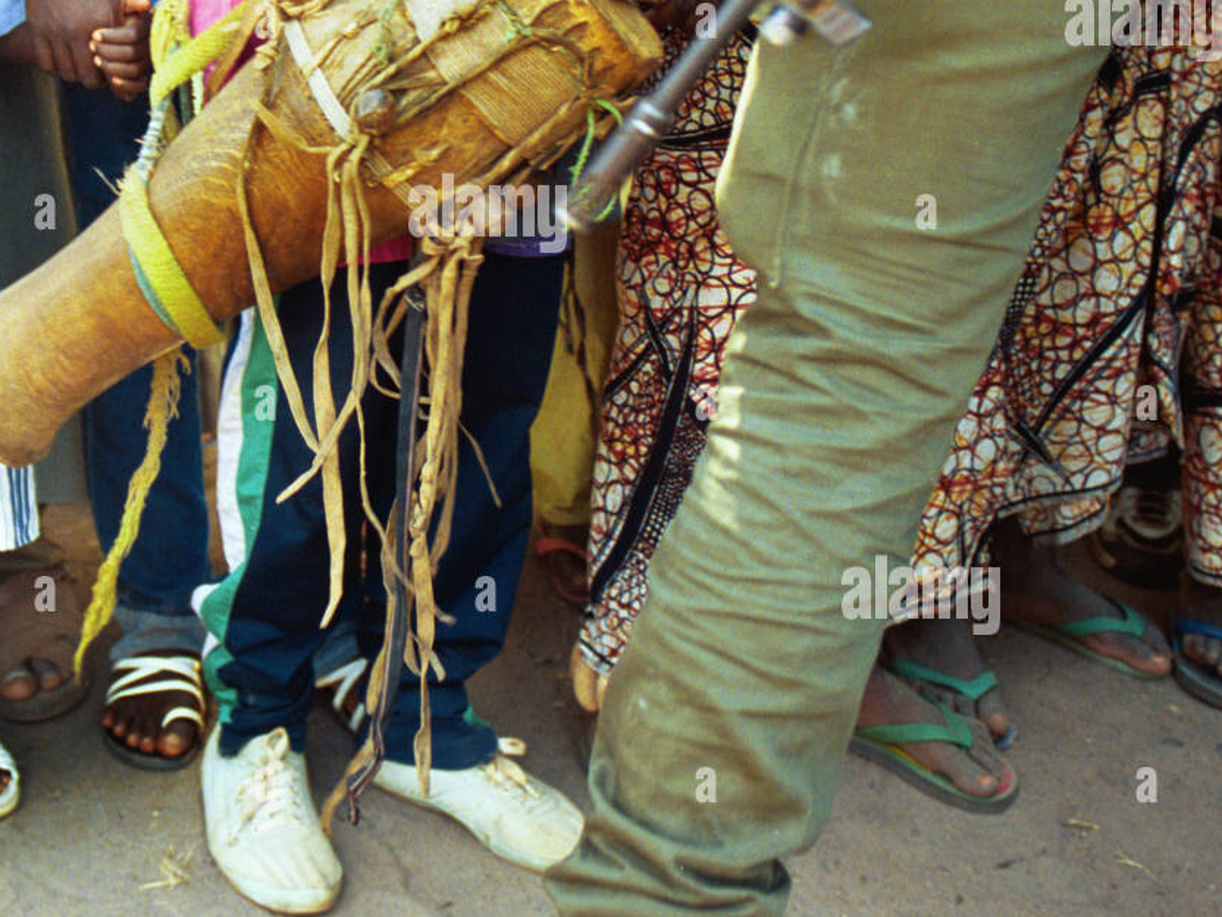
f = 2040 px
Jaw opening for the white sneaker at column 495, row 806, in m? ~0.11m
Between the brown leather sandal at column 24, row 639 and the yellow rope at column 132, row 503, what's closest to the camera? the yellow rope
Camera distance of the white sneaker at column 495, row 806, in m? ~2.04m
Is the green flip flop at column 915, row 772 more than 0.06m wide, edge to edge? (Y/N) Y
